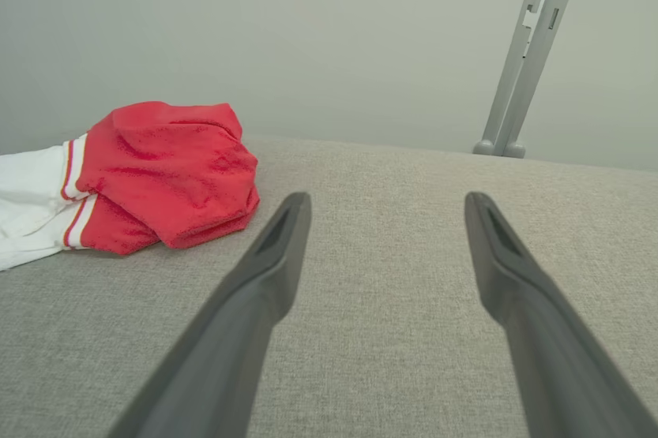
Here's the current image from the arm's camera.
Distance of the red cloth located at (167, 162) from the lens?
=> around 26.5 cm
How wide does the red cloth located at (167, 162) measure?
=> around 12.3 cm
